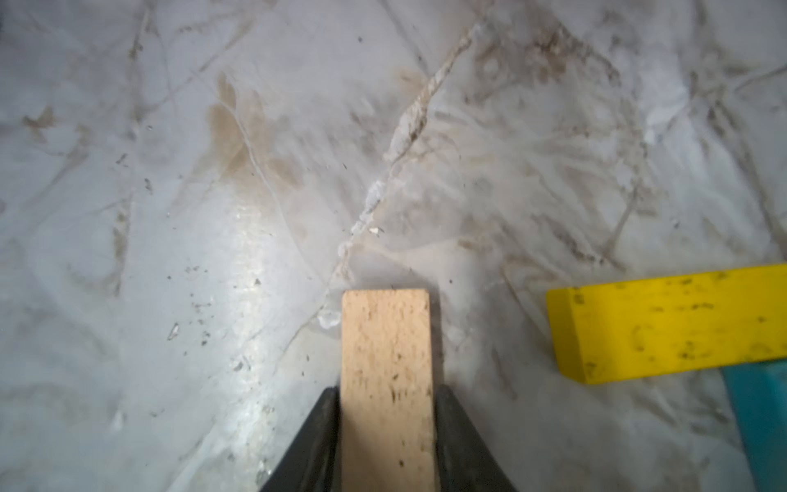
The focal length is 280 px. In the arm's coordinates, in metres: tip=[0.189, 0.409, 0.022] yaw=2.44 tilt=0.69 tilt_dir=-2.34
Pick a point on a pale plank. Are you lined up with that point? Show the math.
Pale plank: at (386, 341)
Spot straight below the gripper: (389, 401)
Offset right in the picture ≈ -0.001 m
Offset up in the picture ≈ 0.020 m
Picture right, in the arm's axes = (cos(yaw), sin(yaw)) = (cos(2.44), sin(2.44)) = (-0.764, 0.645)
Picture up, in the arm's axes = (-sin(yaw), cos(yaw)) = (-0.645, -0.764)
Move = offset right * picture right + offset up * picture up = -0.001 * (-0.764, 0.645) + 0.020 * (-0.645, -0.764) = (-0.012, -0.016) m
Goal = tip + move = (0.189, 0.409) + (-0.012, -0.016) = (0.177, 0.393) m
Distance to move = sqrt((-0.012)^2 + (-0.016)^2) = 0.02000 m
Lined up (within 0.02 m)? 0.02000 >= 0.02, so no
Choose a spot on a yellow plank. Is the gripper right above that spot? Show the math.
Yellow plank: at (665, 324)
Spot straight below the gripper: (389, 401)
Offset right in the picture ≈ 0.094 m
Offset up in the picture ≈ 0.025 m
Picture right, in the arm's axes = (cos(yaw), sin(yaw)) = (cos(2.44), sin(2.44)) = (-0.764, 0.645)
Picture up, in the arm's axes = (-sin(yaw), cos(yaw)) = (-0.645, -0.764)
Move = offset right * picture right + offset up * picture up = 0.094 * (-0.764, 0.645) + 0.025 * (-0.645, -0.764) = (-0.088, 0.042) m
Goal = tip + move = (0.189, 0.409) + (-0.088, 0.042) = (0.101, 0.451) m
Distance to move = sqrt((-0.088)^2 + 0.042^2) = 0.098 m
Lined up (within 0.02 m)? 0.098 >= 0.02, so no
